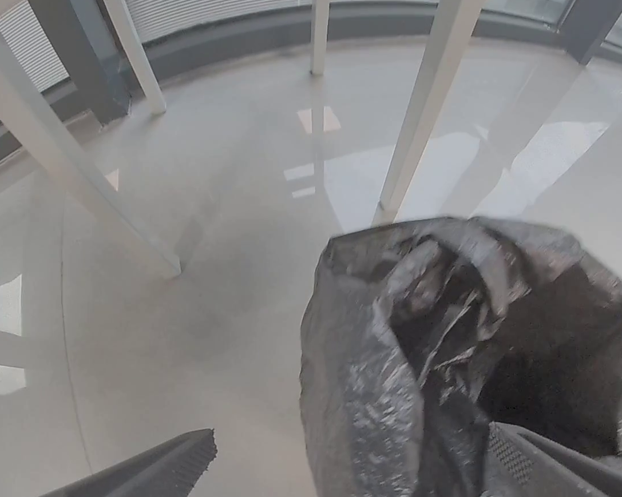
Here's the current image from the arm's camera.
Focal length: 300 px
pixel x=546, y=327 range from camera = 170 millimeters
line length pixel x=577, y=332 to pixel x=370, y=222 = 315 millimeters
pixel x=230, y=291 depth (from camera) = 393 millimeters
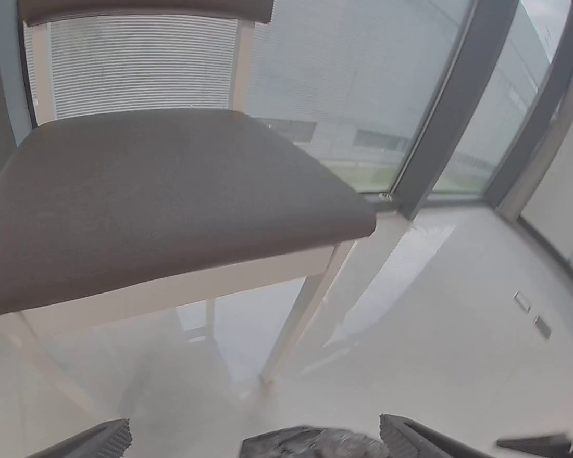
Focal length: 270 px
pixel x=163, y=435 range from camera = 372 millimeters
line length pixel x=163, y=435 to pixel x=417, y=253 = 1143 millimeters
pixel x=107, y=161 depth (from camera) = 234 millimeters
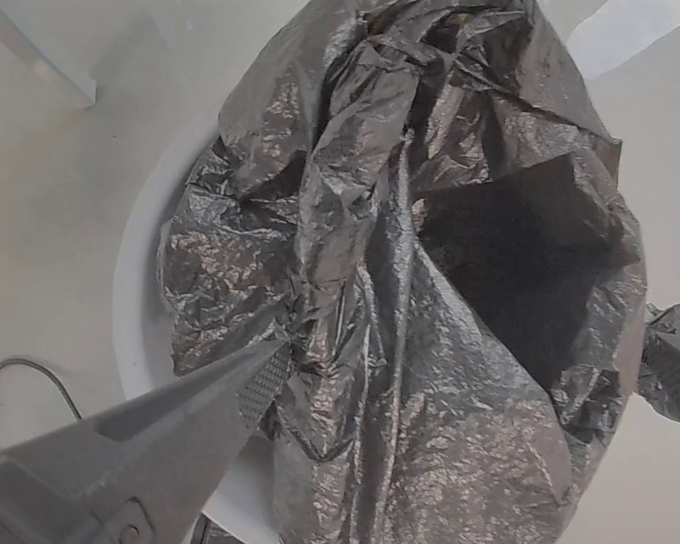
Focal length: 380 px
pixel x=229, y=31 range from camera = 378 millimeters
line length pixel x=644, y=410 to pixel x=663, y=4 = 702 millimeters
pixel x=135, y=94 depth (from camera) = 375 millimeters
